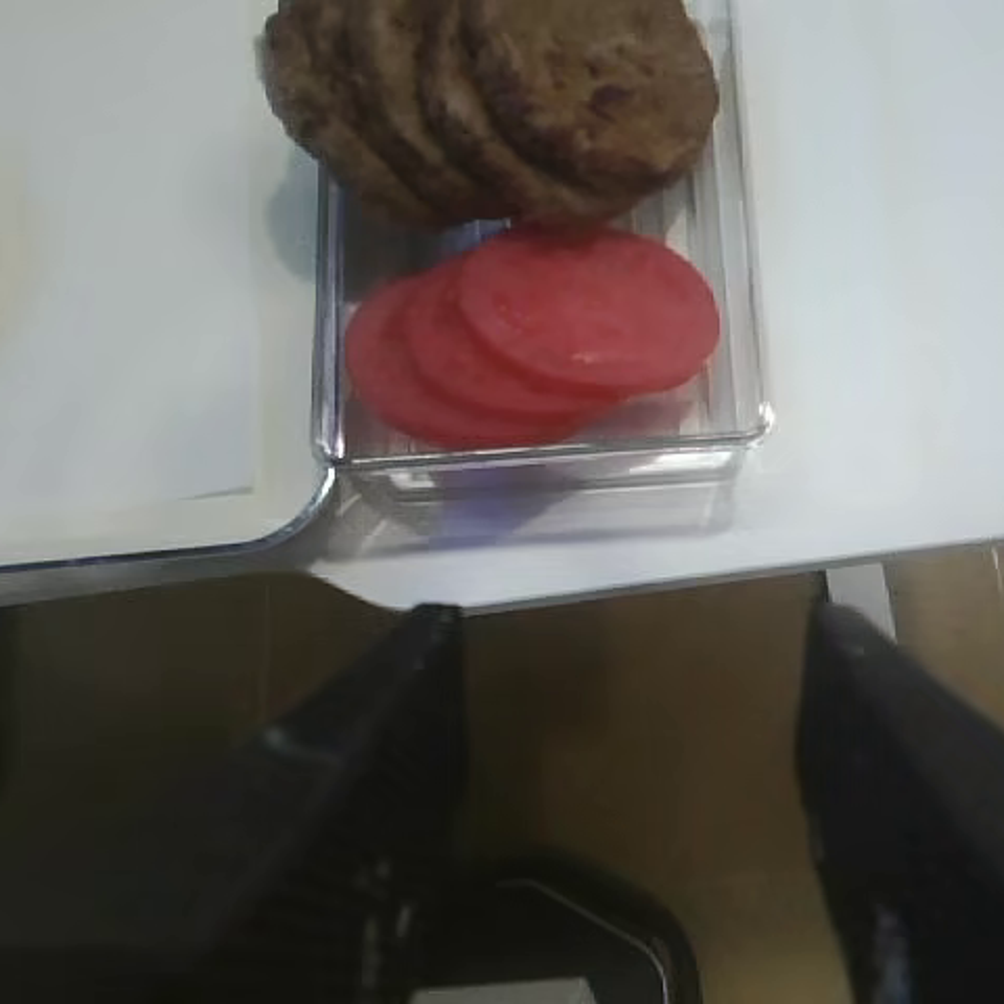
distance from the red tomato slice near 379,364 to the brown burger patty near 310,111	7.6 cm
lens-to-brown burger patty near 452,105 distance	30.4 cm
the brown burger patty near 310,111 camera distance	30.2 cm
